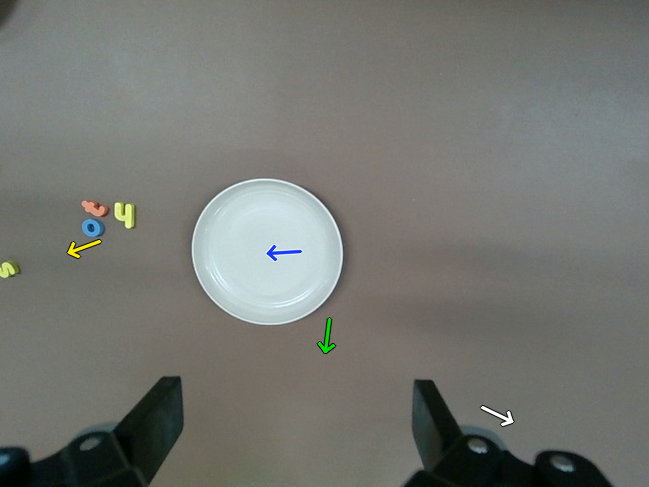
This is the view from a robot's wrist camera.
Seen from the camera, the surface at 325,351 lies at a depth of 57.3 centimetres.
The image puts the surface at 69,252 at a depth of 54.6 centimetres.
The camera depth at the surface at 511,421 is 59.1 centimetres.
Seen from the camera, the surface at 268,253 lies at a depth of 53.6 centimetres.
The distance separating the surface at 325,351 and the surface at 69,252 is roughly 38.8 centimetres.
